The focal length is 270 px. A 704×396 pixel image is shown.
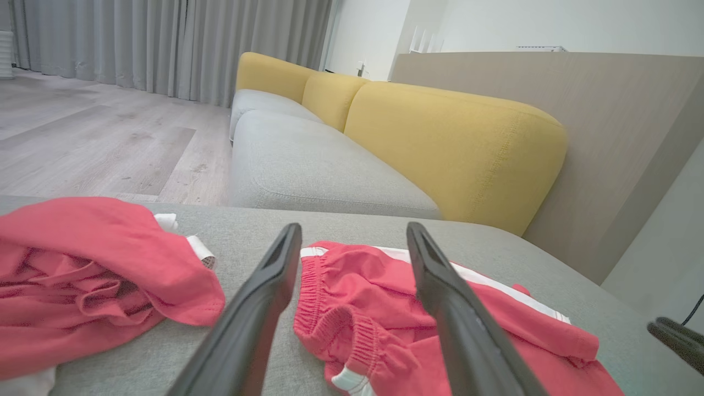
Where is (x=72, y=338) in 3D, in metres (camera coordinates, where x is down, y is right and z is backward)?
(0.072, -0.157, -0.142)

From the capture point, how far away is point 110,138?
1.452m

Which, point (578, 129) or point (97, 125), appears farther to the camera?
point (97, 125)

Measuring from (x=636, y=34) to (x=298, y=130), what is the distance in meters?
1.283

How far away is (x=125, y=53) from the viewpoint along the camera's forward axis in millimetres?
2686

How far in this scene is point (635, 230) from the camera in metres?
0.814

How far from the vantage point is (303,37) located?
126.70 inches

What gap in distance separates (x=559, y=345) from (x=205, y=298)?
12.33 inches

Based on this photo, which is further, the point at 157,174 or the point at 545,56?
the point at 157,174

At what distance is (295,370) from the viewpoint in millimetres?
186

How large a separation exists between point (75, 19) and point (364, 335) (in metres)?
3.997

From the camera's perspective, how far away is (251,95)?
6.640 feet

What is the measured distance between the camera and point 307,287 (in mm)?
221

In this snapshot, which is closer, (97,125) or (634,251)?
(634,251)

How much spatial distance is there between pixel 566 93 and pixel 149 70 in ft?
12.016

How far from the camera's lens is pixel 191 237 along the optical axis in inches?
8.25

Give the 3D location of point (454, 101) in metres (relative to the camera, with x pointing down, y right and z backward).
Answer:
(-0.368, 0.345, -0.901)

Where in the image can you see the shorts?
[358, 308]
